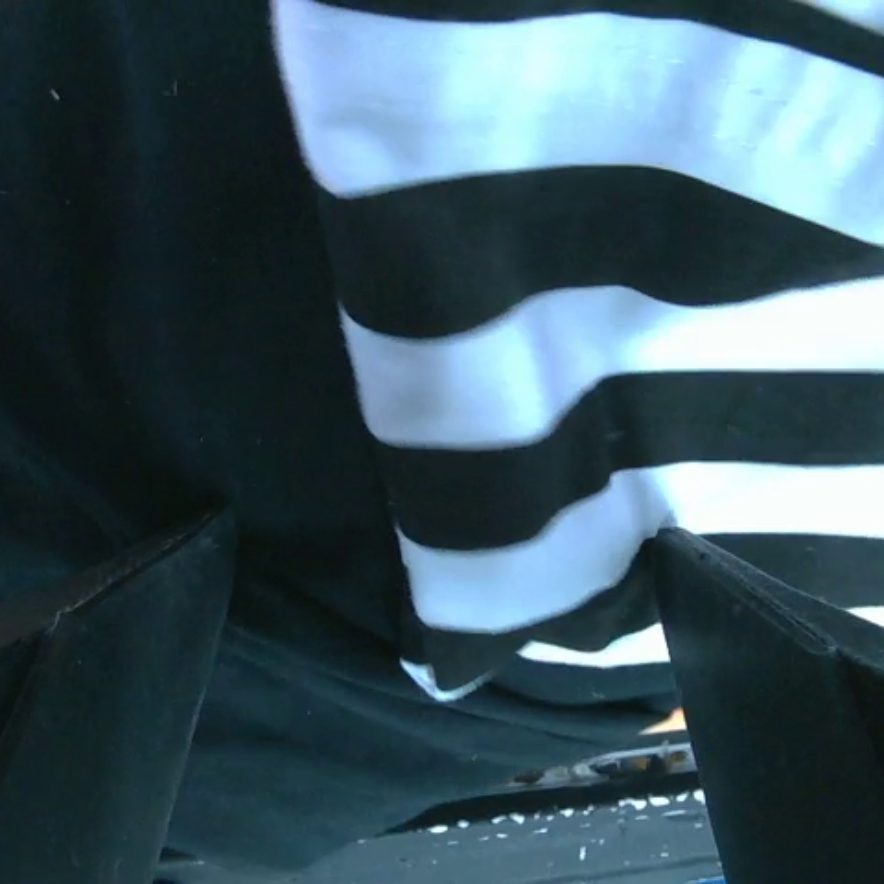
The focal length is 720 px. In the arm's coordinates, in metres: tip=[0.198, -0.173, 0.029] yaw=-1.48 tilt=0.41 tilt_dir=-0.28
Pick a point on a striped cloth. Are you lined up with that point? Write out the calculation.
Striped cloth: pixel (676, 258)
Spot straight below the gripper: (440, 537)
Offset right in the picture ≈ 0.034 m
Offset up in the picture ≈ 0.061 m
Picture right, in the arm's axes = (cos(yaw), sin(yaw)) = (cos(-1.48), sin(-1.48)) = (0.091, -0.996)
Picture up, in the arm's axes = (-sin(yaw), cos(yaw)) = (0.996, 0.091)
Move = offset right · picture right + offset up · picture up = 0.034 · (0.091, -0.996) + 0.061 · (0.996, 0.091) = (0.064, -0.028) m
Target = tip + move = (0.198, -0.173) + (0.064, -0.028) = (0.262, -0.201) m
Length of the move = √(0.064² + (-0.028)²) = 0.070 m
Lined up (within 0.02 m)? 0.070 ≥ 0.02, so no
